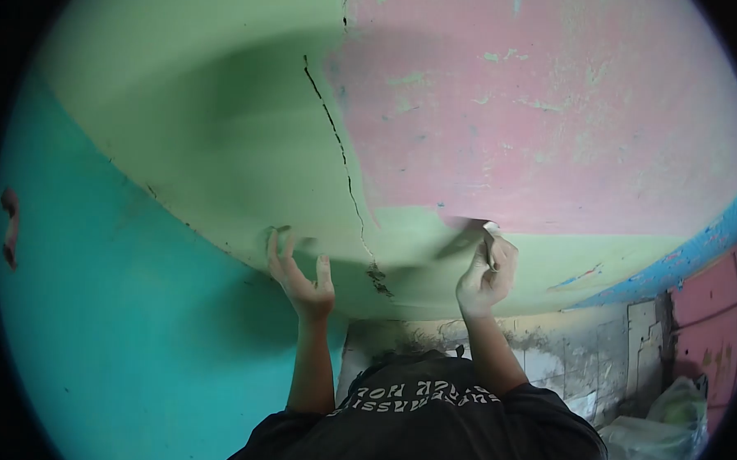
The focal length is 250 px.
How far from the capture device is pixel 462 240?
1.335 feet

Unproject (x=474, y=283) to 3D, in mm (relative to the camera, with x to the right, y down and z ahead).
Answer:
(148, 74, 326)

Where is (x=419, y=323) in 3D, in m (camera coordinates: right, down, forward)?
(0.302, 0.564, 1.427)

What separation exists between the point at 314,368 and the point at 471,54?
493 millimetres

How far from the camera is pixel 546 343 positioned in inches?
45.18

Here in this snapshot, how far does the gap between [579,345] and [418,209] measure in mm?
1660

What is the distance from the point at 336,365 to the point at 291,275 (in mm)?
1221

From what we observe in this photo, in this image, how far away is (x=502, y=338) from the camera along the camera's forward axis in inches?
13.66

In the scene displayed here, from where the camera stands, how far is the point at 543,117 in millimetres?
174

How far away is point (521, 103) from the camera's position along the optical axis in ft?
0.549

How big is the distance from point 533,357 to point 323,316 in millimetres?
1442

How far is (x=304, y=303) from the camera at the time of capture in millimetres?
399

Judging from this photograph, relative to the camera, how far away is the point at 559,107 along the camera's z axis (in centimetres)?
15.8

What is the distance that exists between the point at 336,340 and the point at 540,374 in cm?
126.1

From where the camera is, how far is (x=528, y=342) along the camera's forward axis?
120.2 cm

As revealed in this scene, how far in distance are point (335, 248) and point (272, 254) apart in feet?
0.425

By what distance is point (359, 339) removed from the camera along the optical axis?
57.40 inches

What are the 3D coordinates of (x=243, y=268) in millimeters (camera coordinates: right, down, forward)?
(-333, 99, 606)
